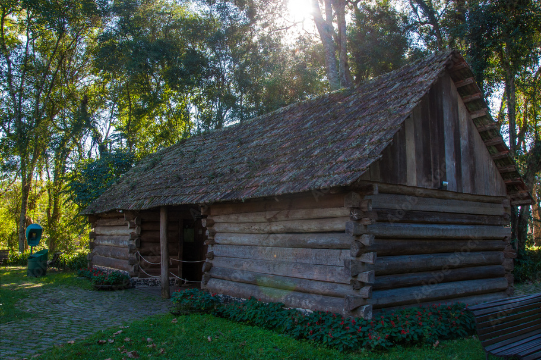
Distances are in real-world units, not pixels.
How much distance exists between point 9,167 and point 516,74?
27958 mm

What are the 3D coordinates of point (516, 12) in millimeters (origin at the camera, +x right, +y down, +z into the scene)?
(9607, -6527, 15868)

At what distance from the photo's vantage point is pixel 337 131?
8.36 meters

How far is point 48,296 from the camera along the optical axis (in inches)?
463

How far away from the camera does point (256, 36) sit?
27430mm

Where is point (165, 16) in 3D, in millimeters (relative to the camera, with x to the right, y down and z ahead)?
(-7234, -11318, 28736)

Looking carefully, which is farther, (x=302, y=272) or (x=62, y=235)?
(x=62, y=235)

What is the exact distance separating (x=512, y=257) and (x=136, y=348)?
323 inches

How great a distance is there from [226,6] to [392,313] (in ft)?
81.1

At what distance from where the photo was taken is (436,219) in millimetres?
7958

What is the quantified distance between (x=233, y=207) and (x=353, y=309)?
3939 mm

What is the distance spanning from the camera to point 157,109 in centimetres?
2945

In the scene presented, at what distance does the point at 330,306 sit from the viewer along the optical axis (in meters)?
6.83

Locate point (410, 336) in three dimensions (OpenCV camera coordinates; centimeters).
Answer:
(212, 237, 617)

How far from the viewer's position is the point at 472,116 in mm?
8881

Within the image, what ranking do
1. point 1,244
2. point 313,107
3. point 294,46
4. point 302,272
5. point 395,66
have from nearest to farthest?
point 302,272 → point 313,107 → point 395,66 → point 294,46 → point 1,244

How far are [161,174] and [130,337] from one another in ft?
24.2

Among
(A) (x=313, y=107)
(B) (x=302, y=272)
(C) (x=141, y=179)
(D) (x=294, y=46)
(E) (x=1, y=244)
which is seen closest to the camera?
(B) (x=302, y=272)

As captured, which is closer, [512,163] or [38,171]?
[512,163]

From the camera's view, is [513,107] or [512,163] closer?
[512,163]

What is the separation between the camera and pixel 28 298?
444 inches

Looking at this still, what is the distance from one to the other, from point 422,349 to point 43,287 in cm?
1215

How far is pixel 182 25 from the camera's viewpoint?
1115 inches
